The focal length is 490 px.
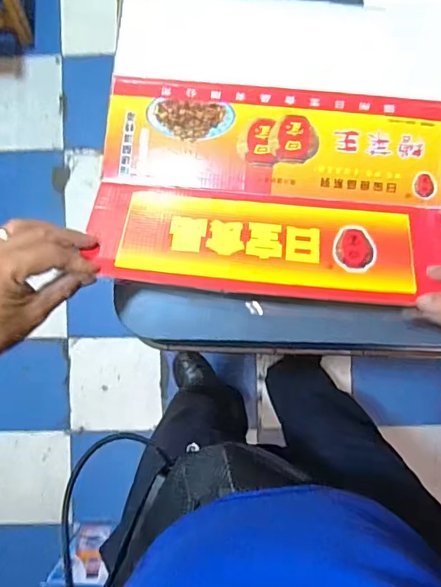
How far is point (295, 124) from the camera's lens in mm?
465

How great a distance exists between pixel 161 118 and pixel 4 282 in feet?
0.71

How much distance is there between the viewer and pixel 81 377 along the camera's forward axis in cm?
131.2

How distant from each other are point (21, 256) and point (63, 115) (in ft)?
3.42

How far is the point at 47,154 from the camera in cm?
129.0

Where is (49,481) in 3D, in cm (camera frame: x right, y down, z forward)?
(-44.9, 49.5, 135.3)

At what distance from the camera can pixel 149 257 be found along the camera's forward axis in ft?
1.42

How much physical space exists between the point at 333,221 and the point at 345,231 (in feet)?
0.05

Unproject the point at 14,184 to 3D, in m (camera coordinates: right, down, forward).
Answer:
(-0.542, -0.291, 1.305)

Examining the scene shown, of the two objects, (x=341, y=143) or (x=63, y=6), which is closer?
(x=341, y=143)

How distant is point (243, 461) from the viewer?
18.14 inches

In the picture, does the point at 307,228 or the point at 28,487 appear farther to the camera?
the point at 28,487

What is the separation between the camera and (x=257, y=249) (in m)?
0.44

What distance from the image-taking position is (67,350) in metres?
1.30

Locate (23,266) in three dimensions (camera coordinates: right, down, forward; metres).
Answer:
(-0.146, -0.020, 0.370)

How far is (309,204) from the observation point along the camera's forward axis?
0.47 meters

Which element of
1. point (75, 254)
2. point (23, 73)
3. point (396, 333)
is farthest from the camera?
point (23, 73)

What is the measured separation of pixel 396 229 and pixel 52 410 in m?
1.12

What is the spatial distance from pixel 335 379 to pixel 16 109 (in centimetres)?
110.1

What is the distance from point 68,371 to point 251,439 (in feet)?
1.65

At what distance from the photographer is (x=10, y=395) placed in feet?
4.25

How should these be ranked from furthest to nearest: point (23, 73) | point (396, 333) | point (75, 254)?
point (23, 73) > point (396, 333) > point (75, 254)
